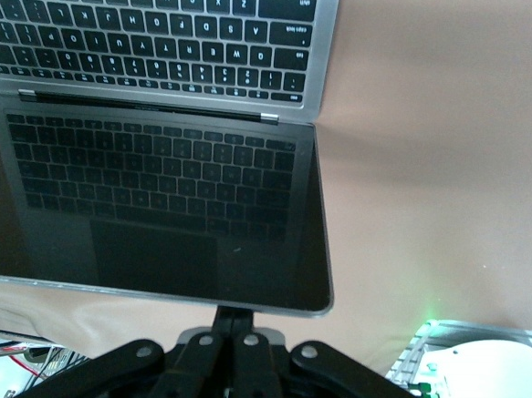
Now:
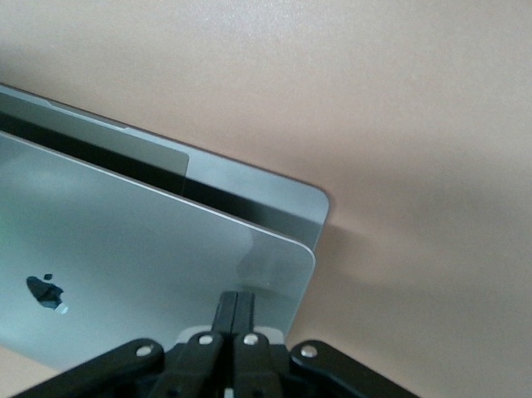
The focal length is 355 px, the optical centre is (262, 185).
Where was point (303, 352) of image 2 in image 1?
on the gripper
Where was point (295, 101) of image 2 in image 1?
out of view
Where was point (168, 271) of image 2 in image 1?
out of view
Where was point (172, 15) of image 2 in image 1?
out of view
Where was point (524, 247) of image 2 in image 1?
out of view
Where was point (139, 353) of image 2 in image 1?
on the gripper
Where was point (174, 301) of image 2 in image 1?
out of view
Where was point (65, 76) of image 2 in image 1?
out of view
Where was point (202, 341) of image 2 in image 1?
on the gripper
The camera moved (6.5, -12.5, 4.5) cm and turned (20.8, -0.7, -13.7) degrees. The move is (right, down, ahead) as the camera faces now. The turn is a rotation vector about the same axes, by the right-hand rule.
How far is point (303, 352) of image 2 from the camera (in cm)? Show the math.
Same point in image 1: it moves with the camera, so can't triangulate
Depth ≈ 10.8 cm
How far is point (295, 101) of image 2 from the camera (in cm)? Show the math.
Same point in image 1: out of view, so can't triangulate
Depth ≈ 18.9 cm
